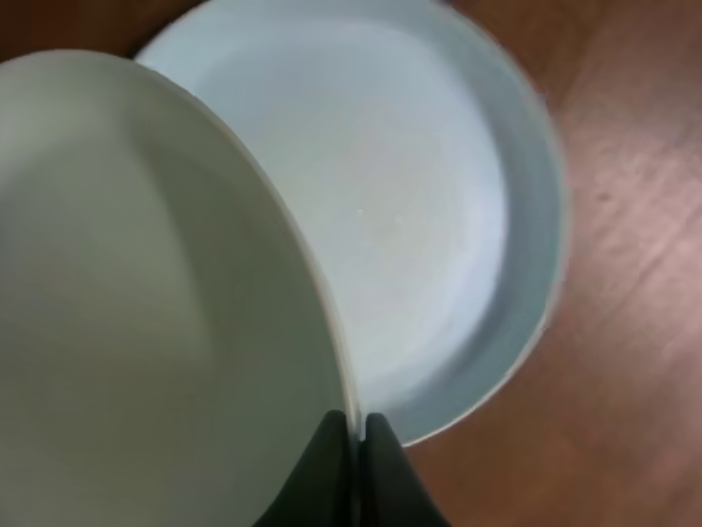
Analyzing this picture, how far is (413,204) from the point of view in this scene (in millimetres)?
199

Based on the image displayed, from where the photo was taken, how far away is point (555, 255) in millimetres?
205

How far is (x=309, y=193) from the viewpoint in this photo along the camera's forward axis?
0.197m

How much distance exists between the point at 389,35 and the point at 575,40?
7.6cm

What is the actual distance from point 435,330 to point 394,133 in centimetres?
8.6

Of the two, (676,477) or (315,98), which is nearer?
(315,98)

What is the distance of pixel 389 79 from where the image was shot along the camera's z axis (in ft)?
0.625

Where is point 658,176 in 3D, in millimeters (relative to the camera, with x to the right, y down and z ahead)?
(132, -37, 201)

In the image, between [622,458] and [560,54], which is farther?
[622,458]

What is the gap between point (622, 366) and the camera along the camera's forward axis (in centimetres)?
21.7

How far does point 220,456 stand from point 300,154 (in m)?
0.121

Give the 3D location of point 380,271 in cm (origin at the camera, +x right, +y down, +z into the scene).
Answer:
(1.3, 0.3, 20.4)

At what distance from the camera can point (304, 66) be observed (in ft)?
0.619

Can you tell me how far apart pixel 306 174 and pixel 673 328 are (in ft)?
0.588

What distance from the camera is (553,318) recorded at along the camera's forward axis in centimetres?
21.1

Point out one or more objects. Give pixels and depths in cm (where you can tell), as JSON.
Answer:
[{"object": "blue plate", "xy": [401, 205], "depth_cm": 19.9}, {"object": "green plate", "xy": [95, 293]}]

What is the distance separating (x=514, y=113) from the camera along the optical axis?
0.636 feet

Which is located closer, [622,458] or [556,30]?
[556,30]
